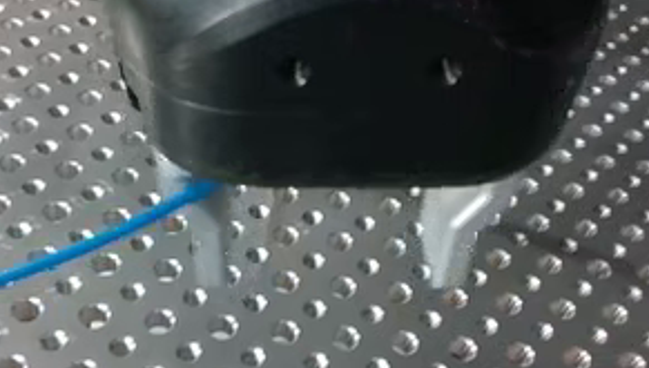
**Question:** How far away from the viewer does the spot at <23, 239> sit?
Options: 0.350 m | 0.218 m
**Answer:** 0.218 m

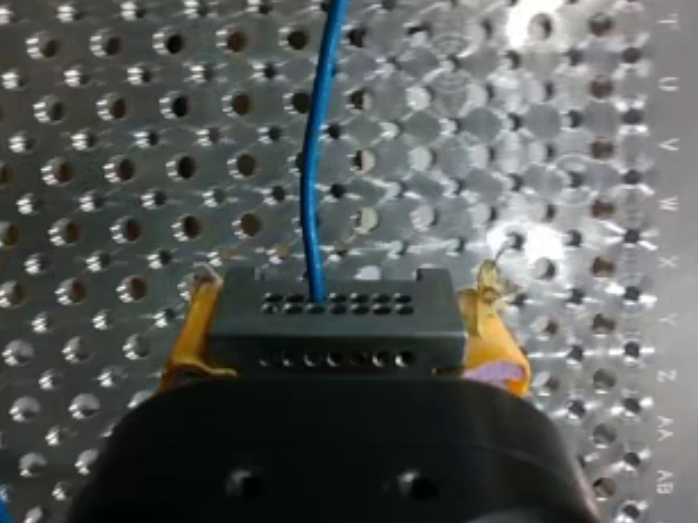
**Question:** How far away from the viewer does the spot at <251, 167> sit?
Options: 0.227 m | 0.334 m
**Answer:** 0.227 m

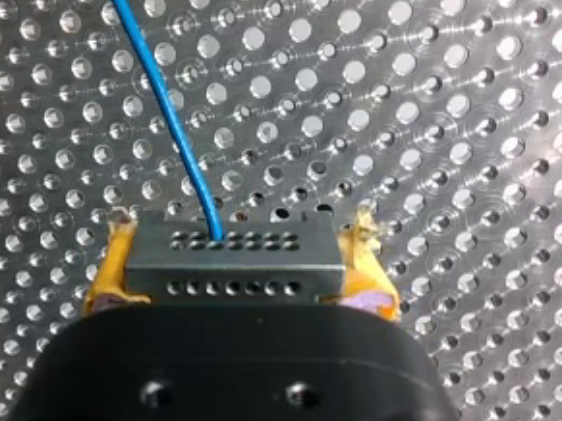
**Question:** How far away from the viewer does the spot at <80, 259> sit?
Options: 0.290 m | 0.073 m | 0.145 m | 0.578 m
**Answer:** 0.290 m

